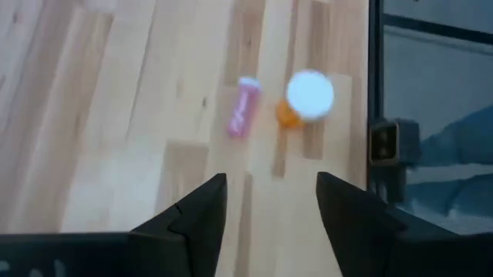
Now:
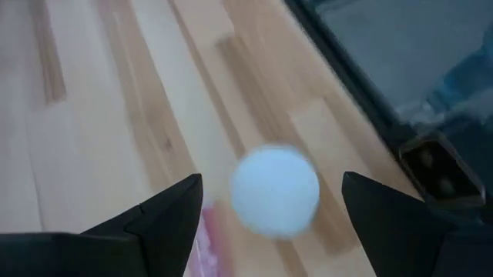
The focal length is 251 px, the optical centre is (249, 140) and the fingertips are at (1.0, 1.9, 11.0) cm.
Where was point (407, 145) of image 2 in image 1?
[378, 125]
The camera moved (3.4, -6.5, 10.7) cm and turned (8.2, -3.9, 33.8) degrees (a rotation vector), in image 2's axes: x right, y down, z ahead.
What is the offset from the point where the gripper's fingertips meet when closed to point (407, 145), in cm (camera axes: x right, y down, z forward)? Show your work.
Same point in image 1: (378, 125)
Lens distortion: small
Without the rotation = (378, 125) rotated by (-8.2, 3.9, -33.8) degrees = (376, 84)
Shift in y = 84 - 145 = -61 px
Pixels from centre = 84 - 140 = -56 px
Depth = (focal length * move down - pixels from centre * move ahead) / shift = (251 * (-6.5) - (-56) * 10.7) / (-61) = (-1631.5 - (-599.2)) / (-61) = -1032.3 / (-61) = 16.9 cm
Right of the camera: about 10.8 cm
Down from the camera: about 0.3 cm
Offset = (right, down, depth) - fingertips = (10.8, 0.3, 16.9) - (1.0, 1.9, 11.0) = (9.8, -1.6, 5.9) cm
Between the fingers? no
